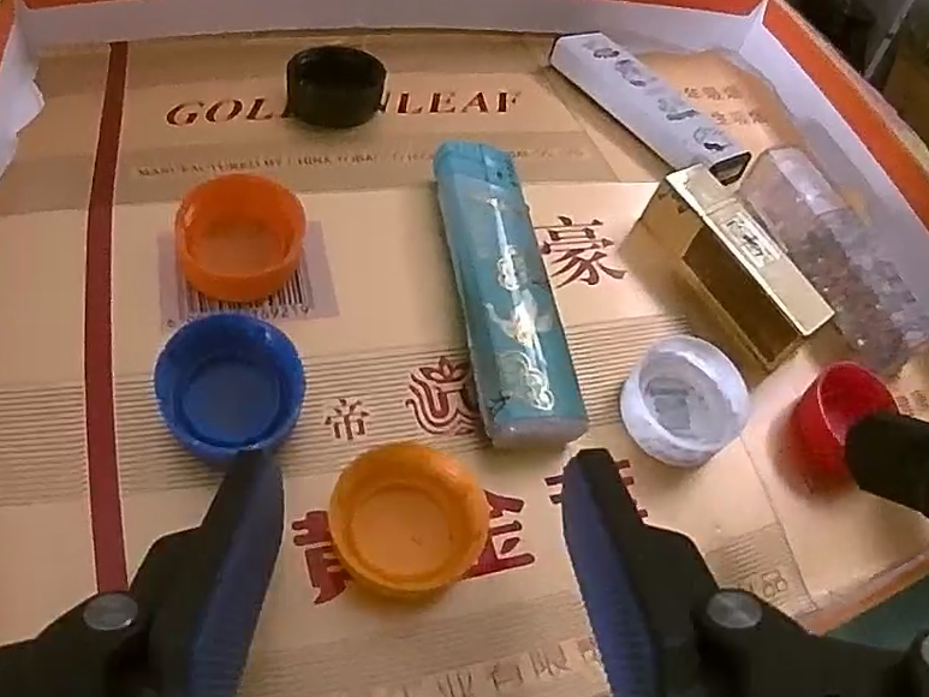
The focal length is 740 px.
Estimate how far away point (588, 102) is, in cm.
25.0
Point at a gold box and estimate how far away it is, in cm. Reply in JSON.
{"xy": [738, 266], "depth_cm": 18.6}
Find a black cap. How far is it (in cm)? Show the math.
Location: (335, 87)
Opposite edges: (284, 86), (384, 89)
Span in pixels = √((384 - 284)² + (89 - 86)²) = 100 px
Real span ≈ 3.0 cm
Depth = focal length × real span / span in pixels = 740 × 3.0 / 100 = 22.2 cm
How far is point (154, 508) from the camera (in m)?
0.135
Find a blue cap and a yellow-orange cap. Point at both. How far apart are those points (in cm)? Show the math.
Blue cap: pixel (227, 386), depth ≈ 14.5 cm
Yellow-orange cap: pixel (410, 519), depth ≈ 13.8 cm
Gap across the image ≈ 4.5 cm
Depth gap = 14.5 - 13.8 = 0.7 cm
Straight-line distance = √(gap across the image² + depth gap²) = √(4.5² + 0.7²) = 4.6 cm
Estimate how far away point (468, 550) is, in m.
0.133
